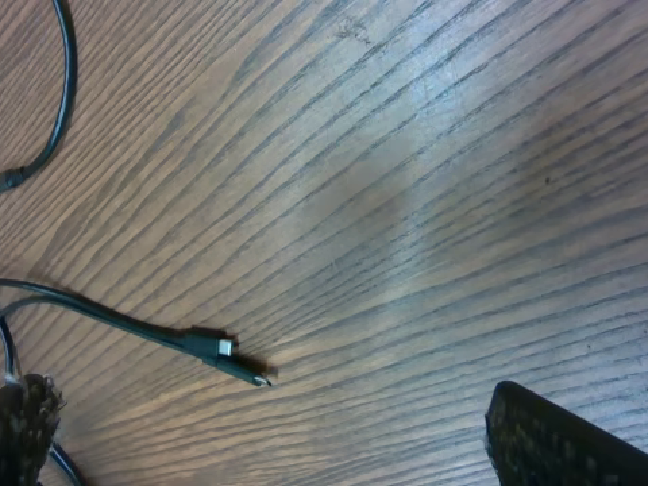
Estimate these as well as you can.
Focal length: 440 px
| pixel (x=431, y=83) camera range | 16.6 centimeters. |
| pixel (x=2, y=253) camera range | 27.4 centimeters. |
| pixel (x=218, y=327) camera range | 23.1 centimeters. |
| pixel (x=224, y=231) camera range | 21.2 centimeters. |
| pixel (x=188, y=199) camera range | 21.4 centimeters. |
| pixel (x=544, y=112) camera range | 15.8 centimeters. |
